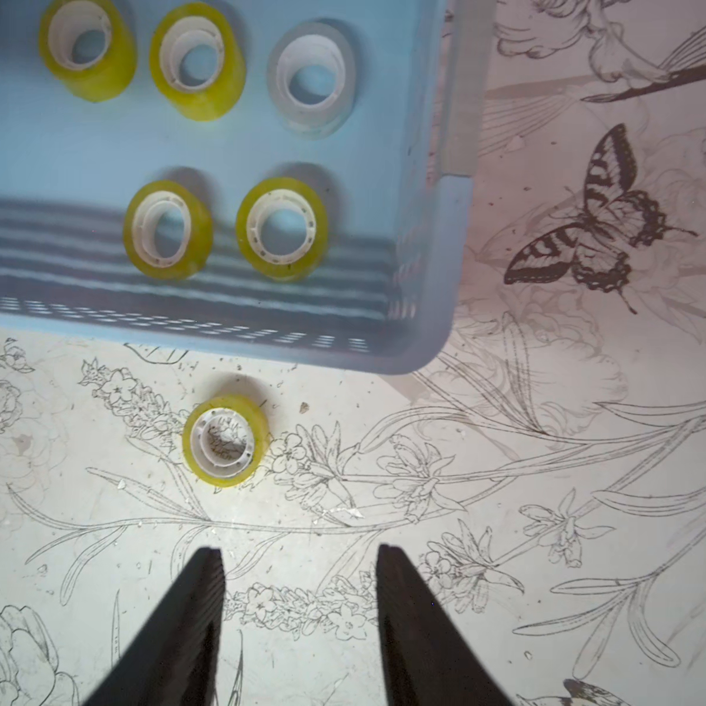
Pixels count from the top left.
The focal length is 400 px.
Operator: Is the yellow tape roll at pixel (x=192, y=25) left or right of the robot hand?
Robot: left
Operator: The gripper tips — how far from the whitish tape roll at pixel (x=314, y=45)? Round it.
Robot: approximately 23 centimetres
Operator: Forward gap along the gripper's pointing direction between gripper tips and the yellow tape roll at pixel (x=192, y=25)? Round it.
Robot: approximately 20 centimetres
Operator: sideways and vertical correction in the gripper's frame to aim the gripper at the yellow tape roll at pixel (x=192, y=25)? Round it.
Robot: left 6 centimetres, up 14 centimetres
